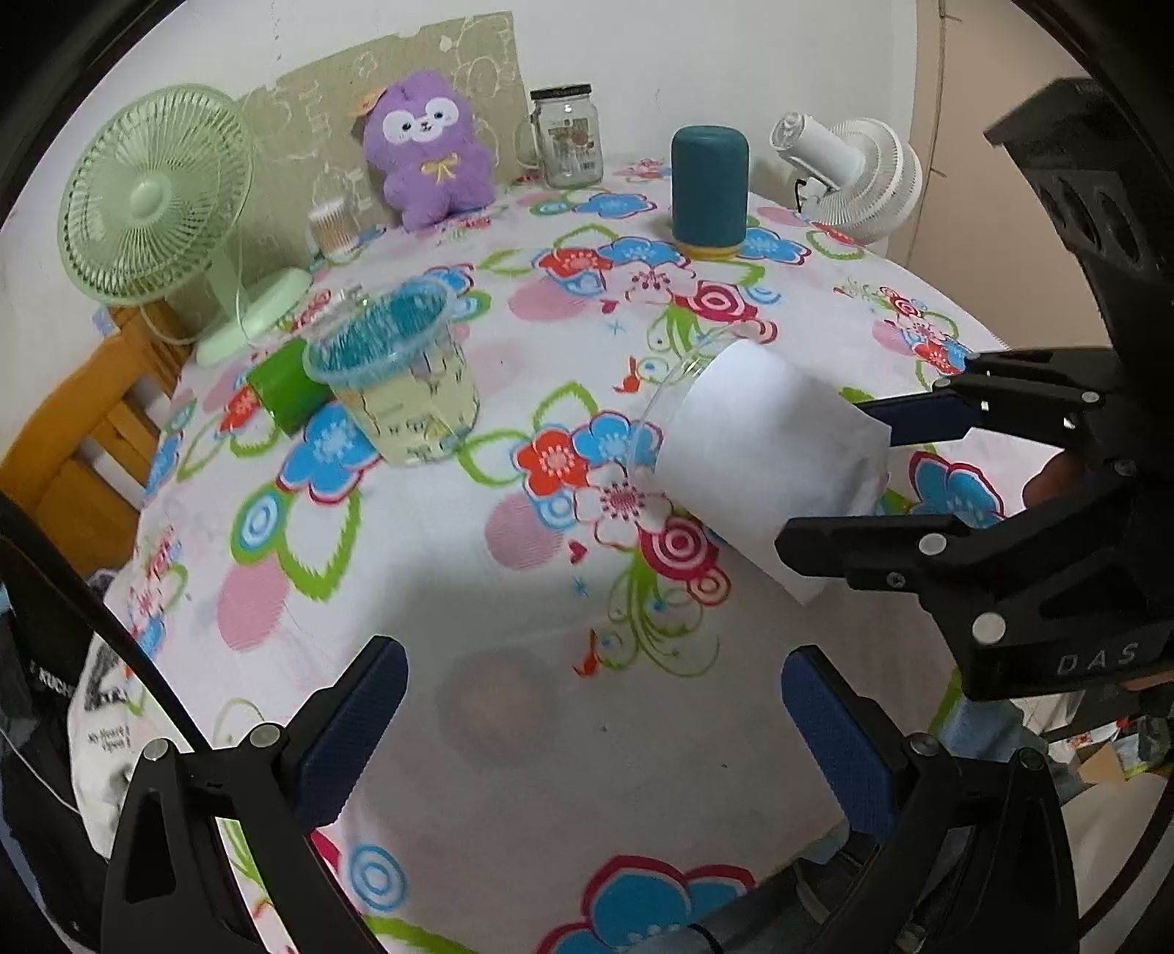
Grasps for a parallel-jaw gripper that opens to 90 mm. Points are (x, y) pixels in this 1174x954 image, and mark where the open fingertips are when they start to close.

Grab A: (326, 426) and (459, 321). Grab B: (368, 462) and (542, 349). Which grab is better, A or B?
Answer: A

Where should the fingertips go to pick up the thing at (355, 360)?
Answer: [[320, 415], [476, 327]]

